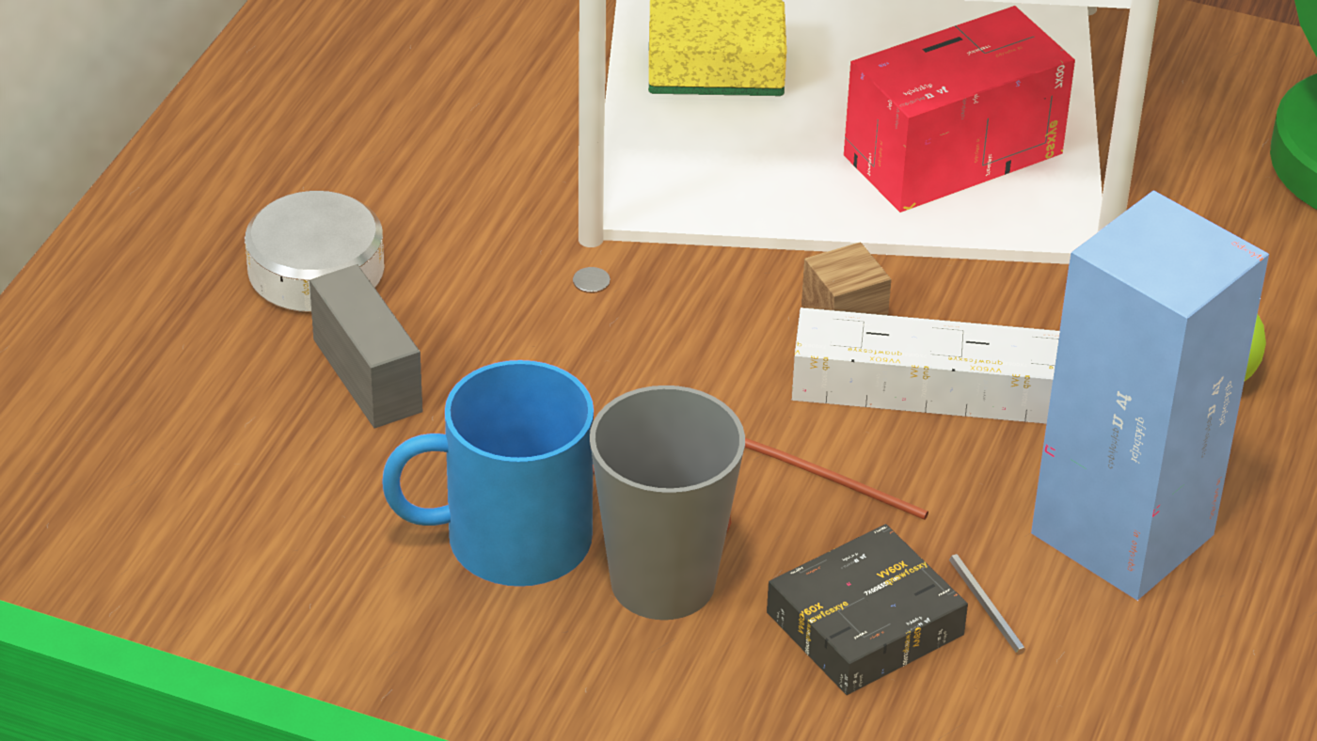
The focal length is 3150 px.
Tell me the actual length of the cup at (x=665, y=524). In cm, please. 13cm
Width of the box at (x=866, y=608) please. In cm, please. 9cm
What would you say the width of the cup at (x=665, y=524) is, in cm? 7cm
